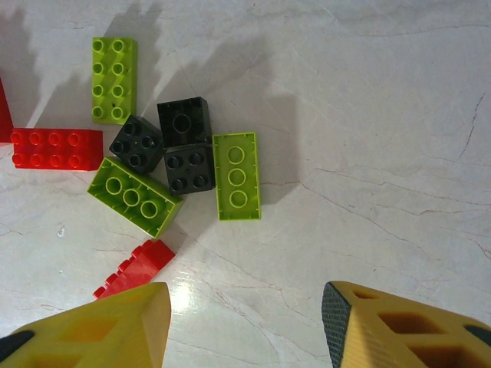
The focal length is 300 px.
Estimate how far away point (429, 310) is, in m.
0.071
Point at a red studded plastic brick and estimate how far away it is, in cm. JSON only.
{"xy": [74, 149], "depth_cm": 22.4}
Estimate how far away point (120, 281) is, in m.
0.221
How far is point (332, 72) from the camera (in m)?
0.214
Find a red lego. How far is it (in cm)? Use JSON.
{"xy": [149, 258], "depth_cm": 21.7}
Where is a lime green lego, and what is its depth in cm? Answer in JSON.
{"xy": [234, 149], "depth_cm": 21.9}
